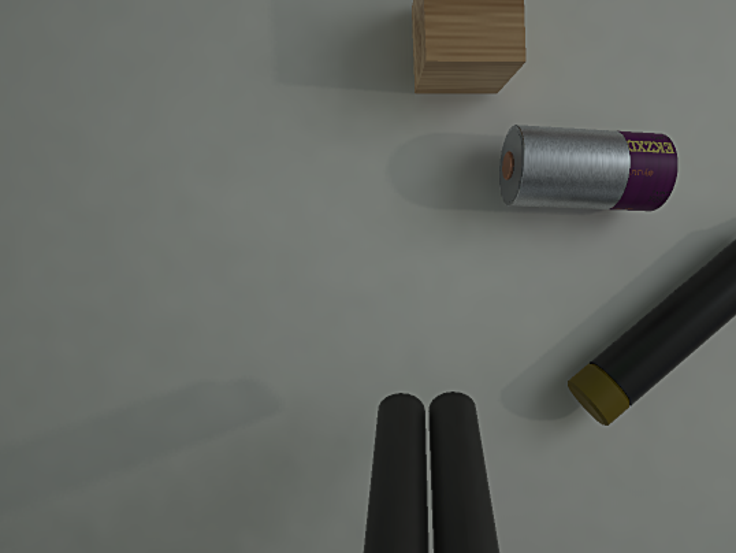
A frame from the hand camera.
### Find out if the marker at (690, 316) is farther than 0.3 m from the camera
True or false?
False.

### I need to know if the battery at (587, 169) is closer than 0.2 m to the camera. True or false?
True.

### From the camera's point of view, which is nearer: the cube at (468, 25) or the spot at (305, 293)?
cube at (468, 25)

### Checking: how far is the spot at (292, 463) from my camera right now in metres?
0.167

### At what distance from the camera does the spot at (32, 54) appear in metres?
0.157

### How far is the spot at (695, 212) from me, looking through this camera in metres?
0.162

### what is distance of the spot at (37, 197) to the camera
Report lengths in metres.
0.160

